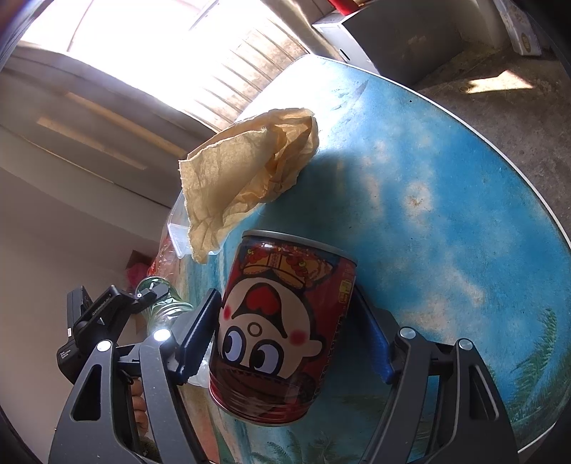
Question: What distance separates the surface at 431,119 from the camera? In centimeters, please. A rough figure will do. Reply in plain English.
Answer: Relative to the camera, the surface at 431,119 sits at a depth of 11 centimeters.

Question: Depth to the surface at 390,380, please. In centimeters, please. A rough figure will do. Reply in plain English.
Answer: The camera sees the surface at 390,380 at a depth of 6 centimeters.

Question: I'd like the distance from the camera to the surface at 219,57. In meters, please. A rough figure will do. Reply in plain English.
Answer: The surface at 219,57 lies at roughly 1.38 meters from the camera.

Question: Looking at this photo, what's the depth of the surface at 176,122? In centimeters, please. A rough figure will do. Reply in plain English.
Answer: The range from the camera to the surface at 176,122 is 82 centimeters.

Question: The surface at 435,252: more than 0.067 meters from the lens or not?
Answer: Yes

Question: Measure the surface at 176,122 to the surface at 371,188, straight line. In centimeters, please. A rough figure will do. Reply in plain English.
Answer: The estimated distance from the surface at 371,188 to the surface at 176,122 is 100 centimeters.

